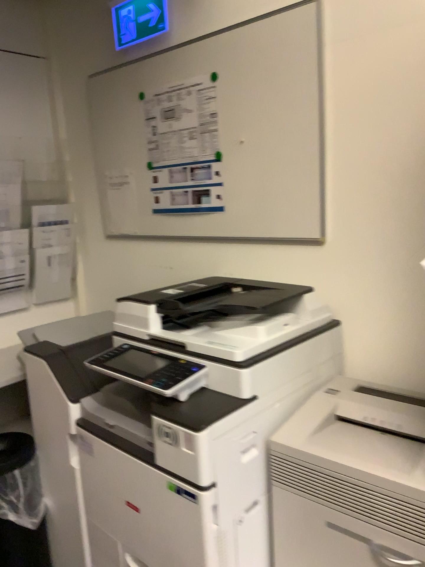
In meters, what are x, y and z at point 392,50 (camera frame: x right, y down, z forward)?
(0.51, -0.64, 1.33)

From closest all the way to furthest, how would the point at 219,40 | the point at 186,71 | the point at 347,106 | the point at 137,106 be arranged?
1. the point at 347,106
2. the point at 219,40
3. the point at 186,71
4. the point at 137,106

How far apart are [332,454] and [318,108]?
3.36 feet

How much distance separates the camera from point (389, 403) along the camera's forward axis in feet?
4.34

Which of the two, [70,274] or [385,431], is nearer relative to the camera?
[385,431]

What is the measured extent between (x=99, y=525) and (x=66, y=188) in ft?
5.33

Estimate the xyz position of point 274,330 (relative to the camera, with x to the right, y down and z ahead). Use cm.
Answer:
(18, 15, 137)

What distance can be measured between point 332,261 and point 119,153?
1125mm

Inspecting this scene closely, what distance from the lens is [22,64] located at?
2.29 m

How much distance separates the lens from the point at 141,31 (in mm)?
1909

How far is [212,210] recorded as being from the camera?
1858mm

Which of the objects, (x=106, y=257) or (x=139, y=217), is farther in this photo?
(x=106, y=257)

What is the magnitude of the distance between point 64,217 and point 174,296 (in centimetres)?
114

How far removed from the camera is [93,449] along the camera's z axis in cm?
146

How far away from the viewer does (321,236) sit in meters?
1.58

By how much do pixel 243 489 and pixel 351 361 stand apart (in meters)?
0.57

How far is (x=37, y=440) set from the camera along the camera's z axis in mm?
1774

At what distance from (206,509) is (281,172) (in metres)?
1.07

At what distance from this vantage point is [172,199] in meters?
1.98

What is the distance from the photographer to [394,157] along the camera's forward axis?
1380mm

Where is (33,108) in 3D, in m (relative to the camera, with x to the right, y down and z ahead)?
(-0.88, -0.83, 2.34)

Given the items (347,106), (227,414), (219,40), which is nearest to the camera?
(227,414)

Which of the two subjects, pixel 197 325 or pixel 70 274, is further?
pixel 70 274
